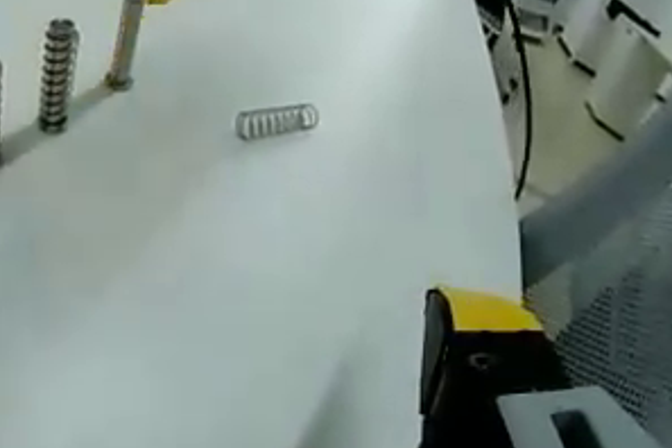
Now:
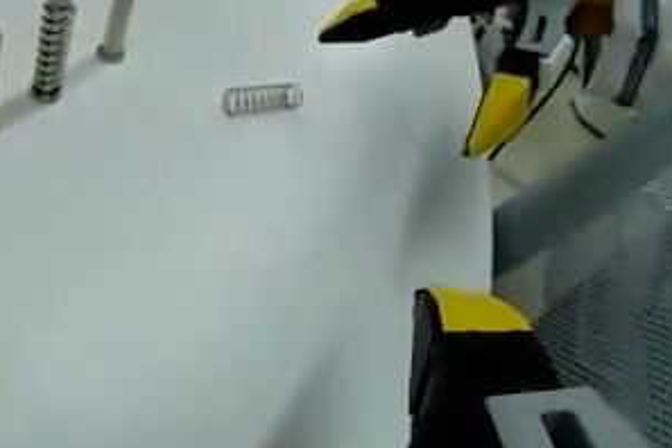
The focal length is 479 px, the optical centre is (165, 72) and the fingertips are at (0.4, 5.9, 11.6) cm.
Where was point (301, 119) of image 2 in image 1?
[316, 140]
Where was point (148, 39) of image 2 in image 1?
[155, 65]
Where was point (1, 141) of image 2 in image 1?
[6, 173]
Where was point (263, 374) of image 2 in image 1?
[283, 396]
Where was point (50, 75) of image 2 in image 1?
[56, 105]
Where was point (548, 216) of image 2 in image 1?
[575, 223]
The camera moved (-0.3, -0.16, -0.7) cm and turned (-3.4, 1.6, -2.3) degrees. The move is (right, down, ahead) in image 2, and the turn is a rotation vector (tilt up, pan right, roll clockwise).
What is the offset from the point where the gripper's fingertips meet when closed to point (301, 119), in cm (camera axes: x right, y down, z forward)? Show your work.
Match in image 1: (316, 140)
Lens distortion: small
With the camera's turn undone = (316, 140) rotated by (3.4, -1.6, 2.3) degrees = (298, 116)
Disparity in x = 298 − 301 = -3 px, too small to triangulate
Depth by eye ≈ 28.8 cm
Right of the camera ≈ 8.5 cm
Down from the camera ≈ 2.9 cm
From the fingertips = (right, down, depth) − fingertips = (8.5, 2.9, 28.8) − (0.4, 5.9, 11.6) = (8.1, -3.0, 17.2) cm
Between the fingers? no
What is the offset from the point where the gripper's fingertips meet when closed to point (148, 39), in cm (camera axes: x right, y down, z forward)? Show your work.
Match in image 1: (155, 65)
Lens distortion: small
With the camera's turn undone = (155, 65) rotated by (3.4, -1.6, 2.3) degrees = (142, 36)
Disparity in x = 142 − 148 = -6 px, too small to triangulate
Depth by eye ≈ 31.7 cm
Right of the camera = (x − centre x) × depth ÷ focal length = (148 − 165) × 31.7 ÷ 479 = -1.1 cm
Down from the camera = (y − centre y) × depth ÷ focal length = (39 − 72) × 31.7 ÷ 479 = -2.2 cm
From the fingertips = (right, down, depth) − fingertips = (-1.1, -2.2, 31.7) − (0.4, 5.9, 11.6) = (-1.5, -8.1, 20.1) cm
Between the fingers? no
